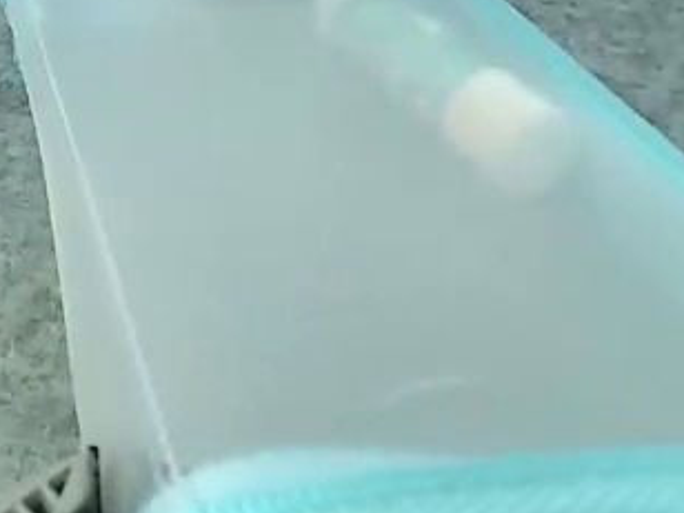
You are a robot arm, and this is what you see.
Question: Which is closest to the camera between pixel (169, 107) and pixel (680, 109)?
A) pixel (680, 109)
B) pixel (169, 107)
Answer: B

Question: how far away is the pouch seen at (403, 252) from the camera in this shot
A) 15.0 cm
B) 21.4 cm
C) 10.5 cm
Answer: B

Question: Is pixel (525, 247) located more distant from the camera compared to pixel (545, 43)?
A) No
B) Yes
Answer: A

